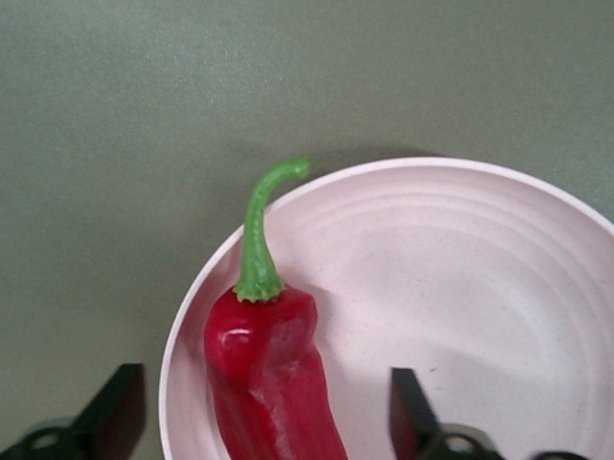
With respect to the gripper tips, the lateral displacement of the pink plate at 526,325 is 10.1 centimetres right.
Straight-line range from the fingertips to the red chili pepper at 269,396: 0.8 centimetres.
To point right at the pink plate at 526,325, the image-frame shift for the gripper is up.
The approach-axis offset between the TCP and the pink plate at 526,325 is 3.6 centimetres.
